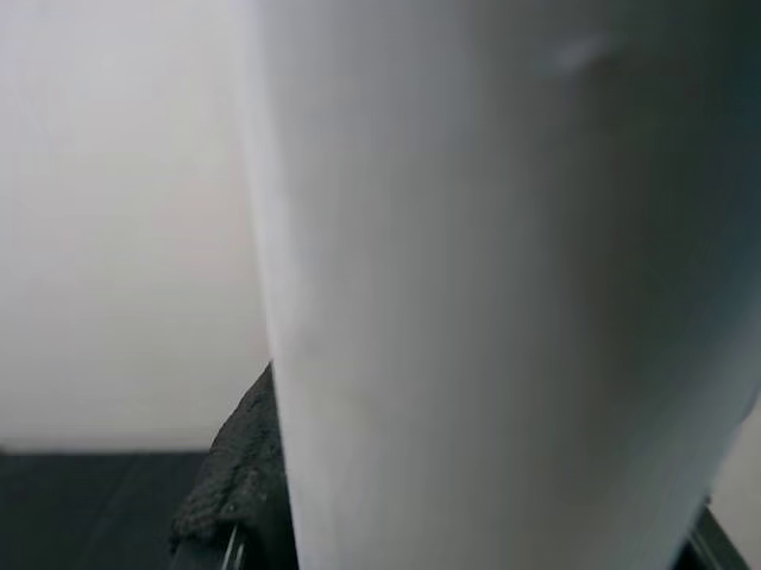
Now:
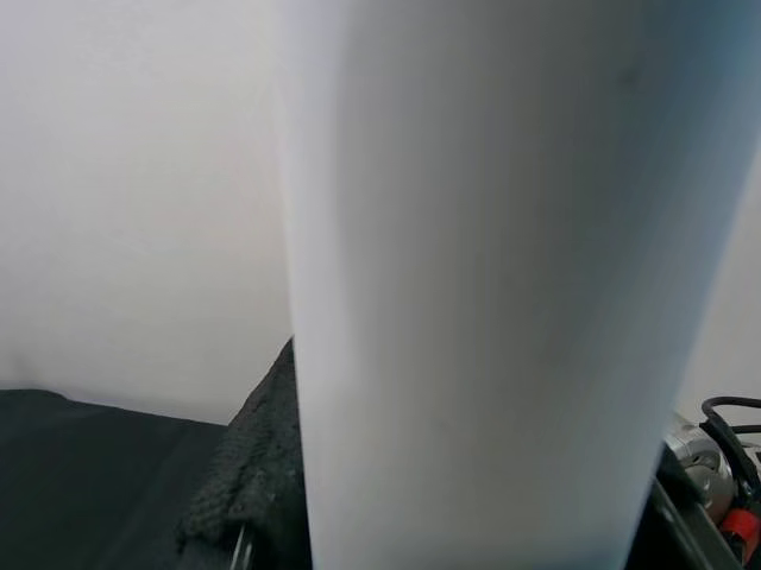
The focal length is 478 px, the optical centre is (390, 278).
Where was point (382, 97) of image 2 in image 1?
out of view
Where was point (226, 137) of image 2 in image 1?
[131, 151]
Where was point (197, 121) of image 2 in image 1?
[99, 138]
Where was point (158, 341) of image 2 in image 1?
[95, 373]
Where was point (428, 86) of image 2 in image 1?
out of view
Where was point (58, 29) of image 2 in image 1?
out of view
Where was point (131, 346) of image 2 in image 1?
[67, 383]
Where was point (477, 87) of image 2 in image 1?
out of view
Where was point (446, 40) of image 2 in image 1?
out of view
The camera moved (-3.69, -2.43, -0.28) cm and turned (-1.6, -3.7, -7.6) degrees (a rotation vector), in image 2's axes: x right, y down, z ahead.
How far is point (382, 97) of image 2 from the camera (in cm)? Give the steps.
Match in image 1: out of view, so can't triangulate
Estimated depth ≈ 4.7 cm
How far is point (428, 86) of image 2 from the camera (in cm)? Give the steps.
Match in image 1: out of view, so can't triangulate
Estimated depth ≈ 4.6 cm
